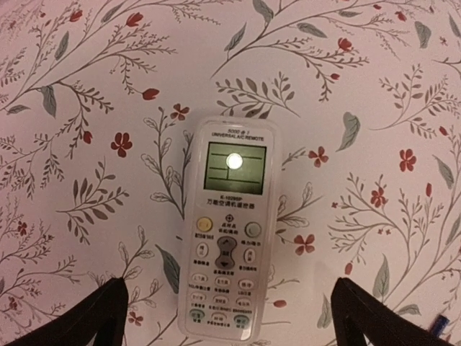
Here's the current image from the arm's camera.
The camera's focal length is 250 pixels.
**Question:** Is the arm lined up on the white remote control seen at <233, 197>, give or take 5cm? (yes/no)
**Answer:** Yes.

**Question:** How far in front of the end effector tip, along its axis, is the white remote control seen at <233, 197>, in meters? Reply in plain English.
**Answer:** Moving straight along its axis, the tool tip reaches the level of the white remote control seen at <233, 197> after 0.046m.

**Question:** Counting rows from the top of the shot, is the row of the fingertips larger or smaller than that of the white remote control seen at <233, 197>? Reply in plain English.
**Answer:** The row number is larger for the fingertips.

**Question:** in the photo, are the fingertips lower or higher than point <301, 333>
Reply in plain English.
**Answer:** In the photo, the fingertips appear higher than point <301, 333>.

